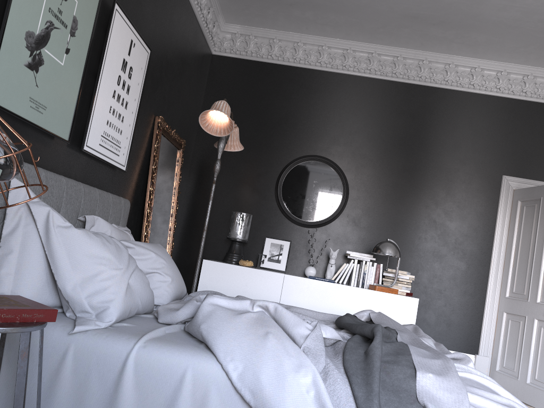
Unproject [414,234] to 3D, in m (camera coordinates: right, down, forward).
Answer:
(1.76, 0.25, 5.80)

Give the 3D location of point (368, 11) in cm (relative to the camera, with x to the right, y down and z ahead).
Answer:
(107, -224, 524)

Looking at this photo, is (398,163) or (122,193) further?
(398,163)

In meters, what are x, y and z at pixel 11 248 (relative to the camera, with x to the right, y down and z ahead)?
(-1.22, 0.16, 2.20)

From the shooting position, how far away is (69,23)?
9.02ft

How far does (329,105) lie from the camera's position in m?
6.03

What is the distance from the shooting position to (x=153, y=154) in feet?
14.7

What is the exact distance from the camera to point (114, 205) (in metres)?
3.54

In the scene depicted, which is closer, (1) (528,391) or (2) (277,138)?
(1) (528,391)

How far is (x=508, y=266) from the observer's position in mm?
5612

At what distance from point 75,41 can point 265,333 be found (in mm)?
2089

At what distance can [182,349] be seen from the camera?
2.07m

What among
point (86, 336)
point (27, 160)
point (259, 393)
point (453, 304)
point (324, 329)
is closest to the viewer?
point (259, 393)

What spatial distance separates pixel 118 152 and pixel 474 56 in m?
4.49

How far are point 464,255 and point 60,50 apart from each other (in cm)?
488

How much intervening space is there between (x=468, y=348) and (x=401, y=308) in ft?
4.05

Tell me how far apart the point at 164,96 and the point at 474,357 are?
459cm

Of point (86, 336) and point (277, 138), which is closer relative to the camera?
point (86, 336)

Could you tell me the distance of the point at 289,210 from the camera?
5891 mm

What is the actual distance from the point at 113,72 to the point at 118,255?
1606mm

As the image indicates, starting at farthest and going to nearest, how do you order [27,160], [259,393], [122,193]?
[122,193] > [27,160] > [259,393]

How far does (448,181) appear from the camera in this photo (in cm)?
584

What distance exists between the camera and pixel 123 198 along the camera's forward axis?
3754 millimetres
